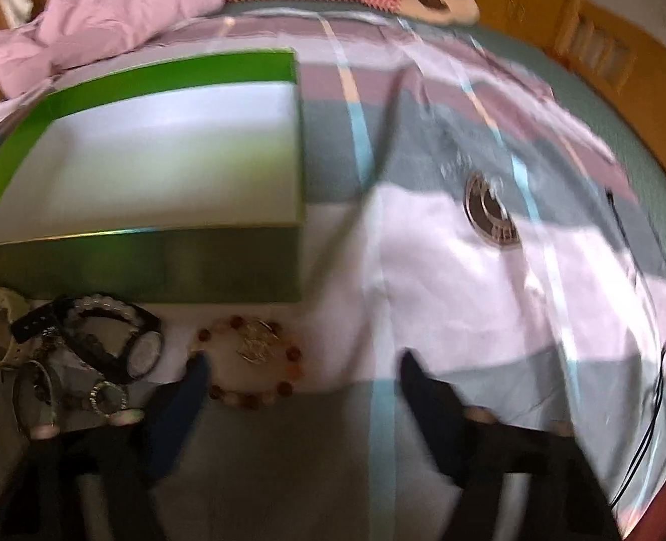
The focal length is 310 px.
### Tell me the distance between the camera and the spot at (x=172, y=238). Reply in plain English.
Somewhere near 0.114 metres.

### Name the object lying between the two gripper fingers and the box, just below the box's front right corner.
A beaded bracelet

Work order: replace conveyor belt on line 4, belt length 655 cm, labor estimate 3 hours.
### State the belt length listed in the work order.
The belt length listed is 655 cm.

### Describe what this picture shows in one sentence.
A gripper reaches over a bed with a striped pink and grey cover, where an open green box with a white inside sits near a watch, a beaded bracelet and other jewelry.

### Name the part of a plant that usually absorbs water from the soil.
The roots

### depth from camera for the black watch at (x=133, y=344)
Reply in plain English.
Depth: 0.125 metres.

